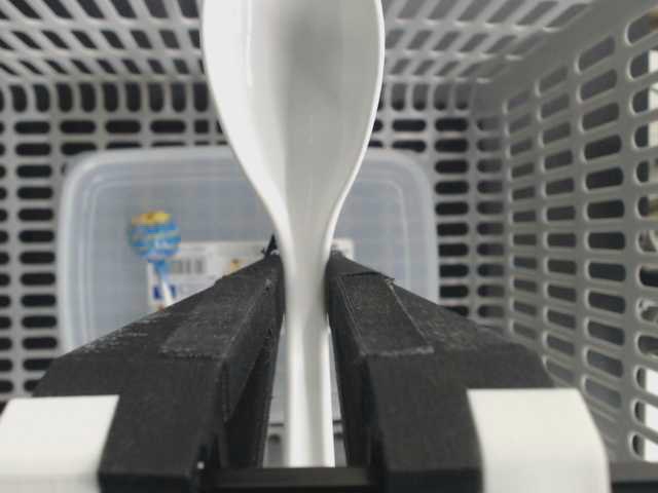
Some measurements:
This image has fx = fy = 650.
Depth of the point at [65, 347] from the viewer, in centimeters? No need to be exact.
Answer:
36 centimeters
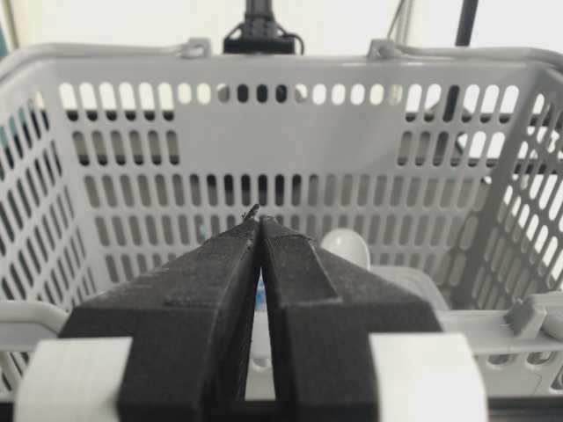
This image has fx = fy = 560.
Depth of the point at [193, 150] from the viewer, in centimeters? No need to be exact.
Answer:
51 centimeters
